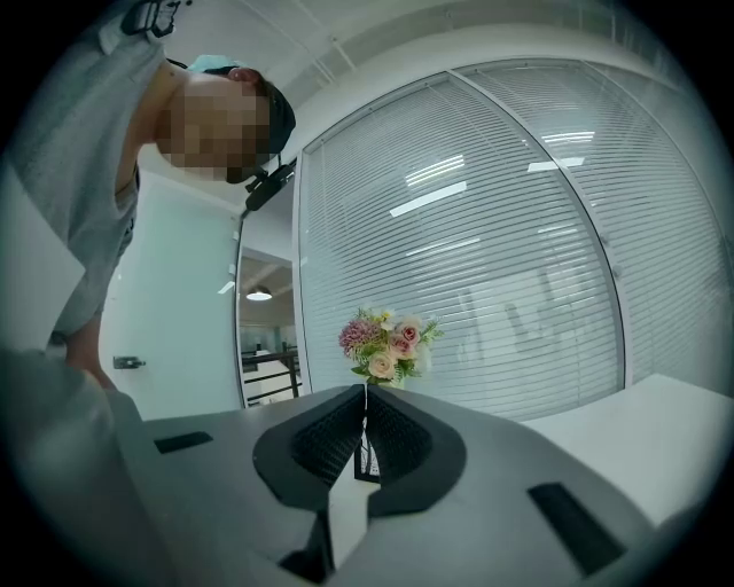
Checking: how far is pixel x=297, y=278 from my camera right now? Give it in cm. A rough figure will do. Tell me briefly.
The distance between the lens and pixel x=297, y=278 is 78 cm.

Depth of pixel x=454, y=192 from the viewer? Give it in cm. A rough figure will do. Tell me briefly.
The range from the camera to pixel x=454, y=192 is 48 cm.

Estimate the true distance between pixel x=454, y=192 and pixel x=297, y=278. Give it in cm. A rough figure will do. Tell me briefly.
Between pixel x=454, y=192 and pixel x=297, y=278, the distance is 73 cm.

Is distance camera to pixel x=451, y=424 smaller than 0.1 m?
yes

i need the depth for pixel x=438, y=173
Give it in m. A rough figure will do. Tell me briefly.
The estimated depth of pixel x=438, y=173 from the camera is 0.52 m.

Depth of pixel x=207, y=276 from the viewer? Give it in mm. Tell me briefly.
From where the picture was taken, pixel x=207, y=276 is about 1079 mm away.

